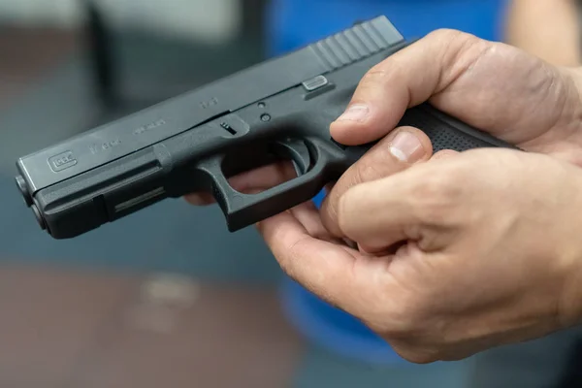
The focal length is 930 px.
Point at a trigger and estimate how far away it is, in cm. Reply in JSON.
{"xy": [295, 154], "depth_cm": 40.7}
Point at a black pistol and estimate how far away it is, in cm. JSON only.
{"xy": [225, 141], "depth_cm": 39.5}
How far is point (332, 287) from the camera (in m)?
0.376
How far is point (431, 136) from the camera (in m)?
0.404
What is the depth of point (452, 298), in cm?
35.2
